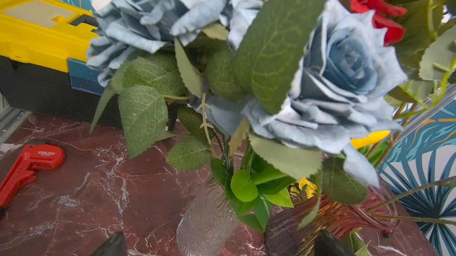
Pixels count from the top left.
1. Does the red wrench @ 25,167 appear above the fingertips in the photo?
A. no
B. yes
B
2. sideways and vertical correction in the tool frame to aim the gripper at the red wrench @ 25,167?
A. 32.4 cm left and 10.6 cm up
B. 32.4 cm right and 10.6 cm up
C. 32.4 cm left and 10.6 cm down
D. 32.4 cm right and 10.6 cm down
C
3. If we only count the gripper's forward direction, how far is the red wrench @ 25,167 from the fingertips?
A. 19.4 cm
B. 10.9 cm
A
